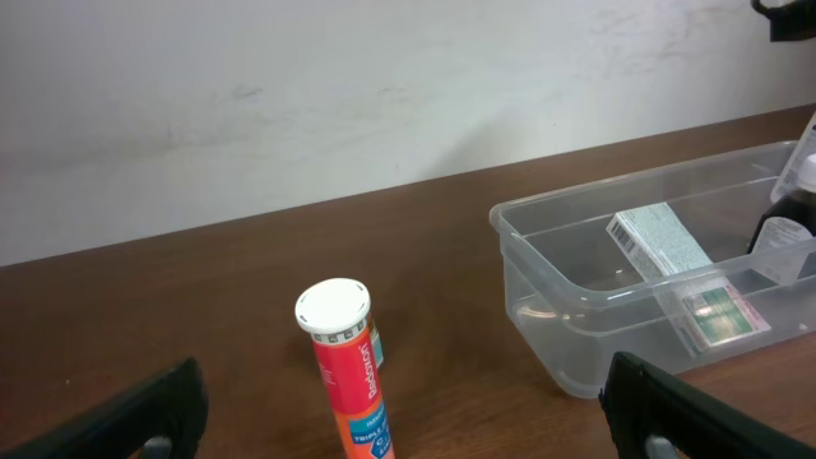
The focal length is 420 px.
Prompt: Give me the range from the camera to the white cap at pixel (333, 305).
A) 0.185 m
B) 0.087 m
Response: A

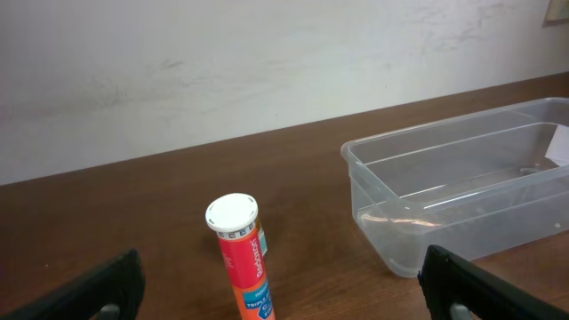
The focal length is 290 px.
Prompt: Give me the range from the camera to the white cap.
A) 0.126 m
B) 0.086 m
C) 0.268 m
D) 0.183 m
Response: D

